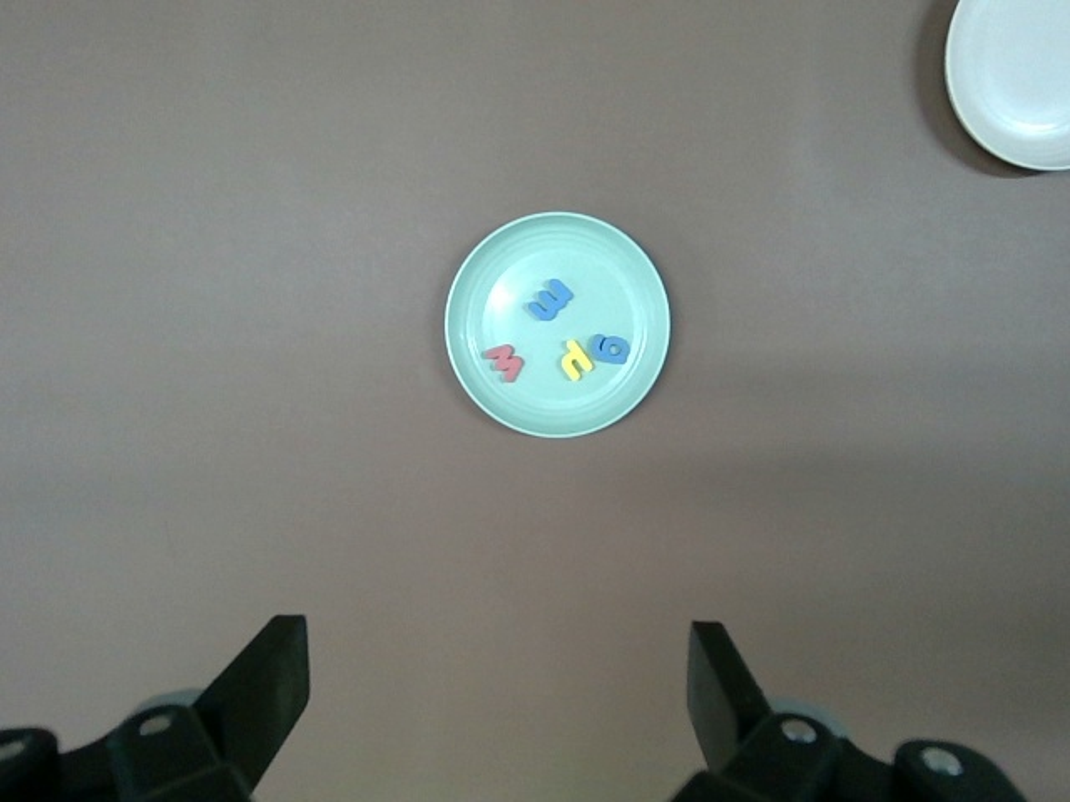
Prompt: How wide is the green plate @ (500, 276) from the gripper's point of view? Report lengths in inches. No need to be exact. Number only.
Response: 8

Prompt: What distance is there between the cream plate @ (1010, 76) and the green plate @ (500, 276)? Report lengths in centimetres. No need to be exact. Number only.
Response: 47

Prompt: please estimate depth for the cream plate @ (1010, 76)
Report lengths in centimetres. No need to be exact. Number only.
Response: 55

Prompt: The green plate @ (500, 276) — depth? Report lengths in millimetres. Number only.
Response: 589

